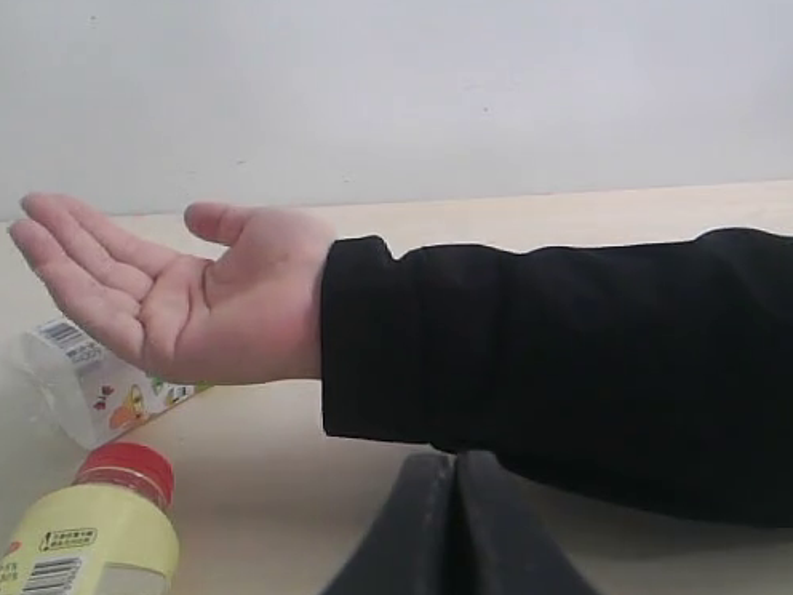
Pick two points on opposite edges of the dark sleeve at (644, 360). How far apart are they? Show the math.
Real size ≈ 10.4 cm
Endpoints: (635, 246), (657, 509)
Apparent size = √((657 - 635)² + (509 - 246)²) = 264 px
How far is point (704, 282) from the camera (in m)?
0.291
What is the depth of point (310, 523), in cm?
37.4
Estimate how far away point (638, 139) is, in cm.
69.1
